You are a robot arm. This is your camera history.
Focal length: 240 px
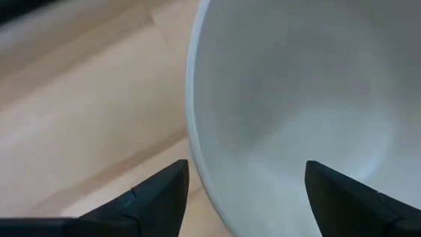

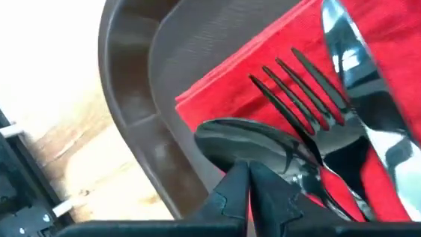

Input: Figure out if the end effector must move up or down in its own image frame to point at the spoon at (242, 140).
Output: up
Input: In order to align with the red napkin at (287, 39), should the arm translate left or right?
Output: right
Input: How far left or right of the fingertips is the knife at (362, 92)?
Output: 42mm right
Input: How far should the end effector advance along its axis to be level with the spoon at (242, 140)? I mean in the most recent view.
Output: 11mm
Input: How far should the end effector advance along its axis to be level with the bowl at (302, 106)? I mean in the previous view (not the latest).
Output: 63mm
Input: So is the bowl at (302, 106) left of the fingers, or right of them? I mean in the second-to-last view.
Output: right
